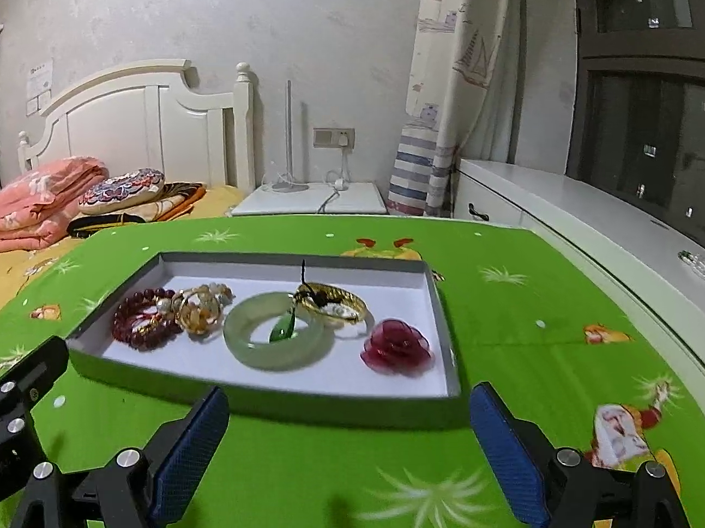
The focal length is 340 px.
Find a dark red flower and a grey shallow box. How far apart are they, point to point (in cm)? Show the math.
Dark red flower: at (397, 347), depth ≈ 22.7 cm
Grey shallow box: at (294, 404), depth ≈ 18.5 cm
Difference across the image ≈ 7.0 cm
Depth difference = 22.7 − 18.5 = 4.2 cm
Straight-line distance = √(difference across the image² + depth difference²) = √(7.0² + 4.2²) = 8.2 cm
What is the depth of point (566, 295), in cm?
33.1
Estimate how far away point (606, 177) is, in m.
0.761
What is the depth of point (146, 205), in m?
1.016
